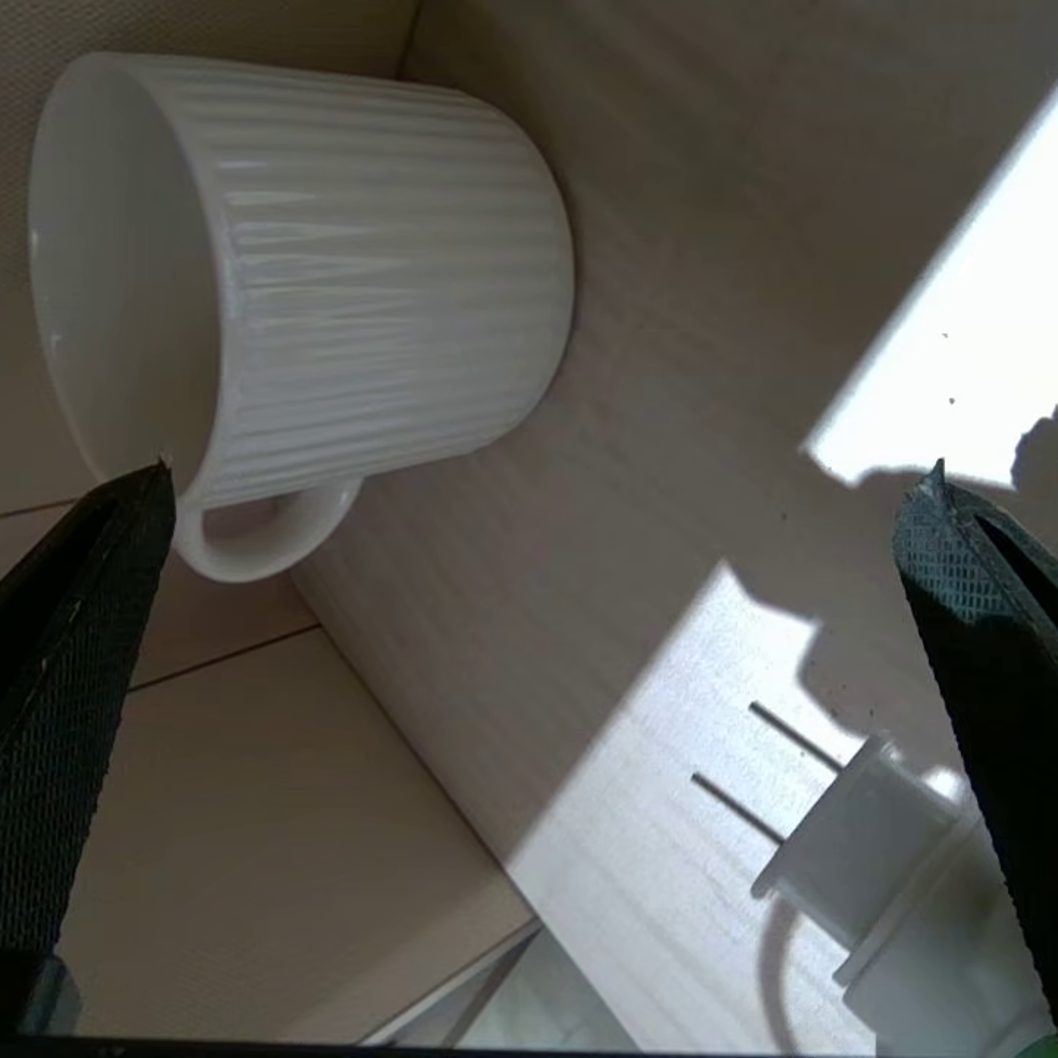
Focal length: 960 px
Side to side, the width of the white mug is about 12.0 cm.
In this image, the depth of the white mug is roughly 17.8 cm.
